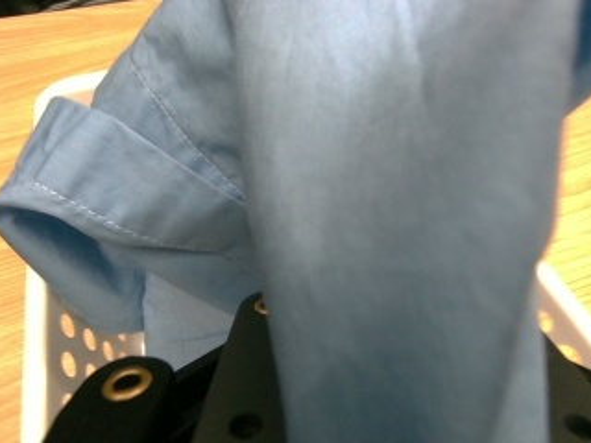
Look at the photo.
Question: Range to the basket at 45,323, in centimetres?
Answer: 12.8 cm

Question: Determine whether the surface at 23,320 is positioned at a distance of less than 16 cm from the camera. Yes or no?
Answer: No

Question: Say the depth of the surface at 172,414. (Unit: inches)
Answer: 2.7 in

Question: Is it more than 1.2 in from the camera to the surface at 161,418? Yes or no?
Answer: Yes

